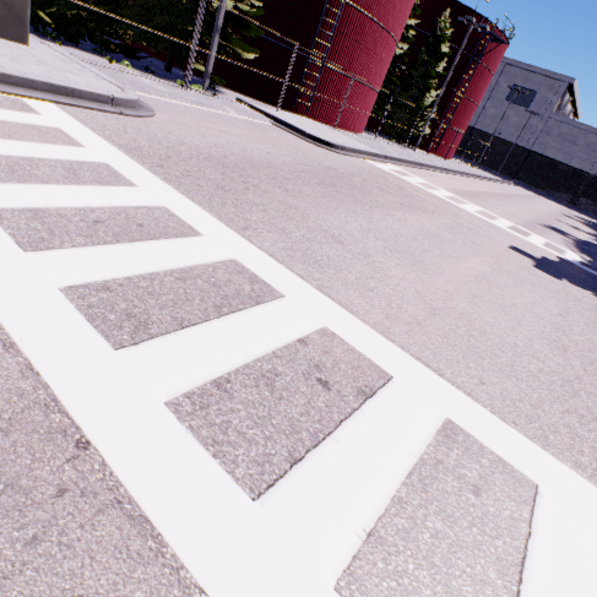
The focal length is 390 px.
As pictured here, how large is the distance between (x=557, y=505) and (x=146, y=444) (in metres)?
3.00

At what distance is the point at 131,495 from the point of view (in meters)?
2.06

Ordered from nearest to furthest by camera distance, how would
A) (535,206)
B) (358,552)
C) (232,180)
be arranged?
(358,552) < (232,180) < (535,206)

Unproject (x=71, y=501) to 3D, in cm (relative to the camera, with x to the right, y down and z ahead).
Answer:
(-106, 95, 195)

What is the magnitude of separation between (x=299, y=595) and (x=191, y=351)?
174 cm

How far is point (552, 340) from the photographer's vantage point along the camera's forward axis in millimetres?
5898

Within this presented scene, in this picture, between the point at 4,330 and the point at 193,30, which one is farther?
the point at 193,30

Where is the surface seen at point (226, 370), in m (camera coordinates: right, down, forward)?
(-0.53, 0.54, 3.02)

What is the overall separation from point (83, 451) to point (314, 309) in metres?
2.54

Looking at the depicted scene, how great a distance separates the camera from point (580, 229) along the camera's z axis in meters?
26.2

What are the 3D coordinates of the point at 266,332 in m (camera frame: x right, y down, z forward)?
(-0.28, 0.31, 3.59)

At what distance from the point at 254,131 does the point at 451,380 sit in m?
11.3

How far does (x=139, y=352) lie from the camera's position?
9.48 ft

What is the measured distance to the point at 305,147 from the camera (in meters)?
13.8

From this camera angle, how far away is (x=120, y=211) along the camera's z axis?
467 centimetres

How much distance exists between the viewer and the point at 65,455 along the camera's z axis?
6.97ft

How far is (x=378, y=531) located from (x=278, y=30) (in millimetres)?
23022

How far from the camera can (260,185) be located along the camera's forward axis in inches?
299

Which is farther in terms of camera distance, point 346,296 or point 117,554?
point 346,296

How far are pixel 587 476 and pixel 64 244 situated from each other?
5131 millimetres

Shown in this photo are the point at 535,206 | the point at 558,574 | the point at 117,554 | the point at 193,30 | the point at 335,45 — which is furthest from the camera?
the point at 535,206

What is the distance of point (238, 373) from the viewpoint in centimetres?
304

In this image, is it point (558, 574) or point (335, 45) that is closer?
point (558, 574)
